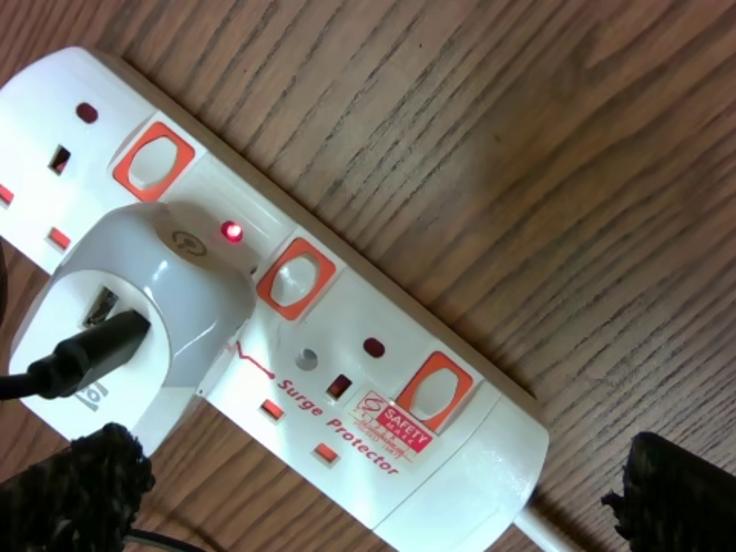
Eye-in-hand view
Compared with the spot at (117, 473), the spot at (175, 465) is farther from the lens by 4.7 inches.
From the camera's viewpoint, the closer of the spot at (112, 407) and the spot at (483, 278) is the spot at (112, 407).
distance from the spot at (175, 465) to the spot at (281, 32) is roughly 6.7 inches
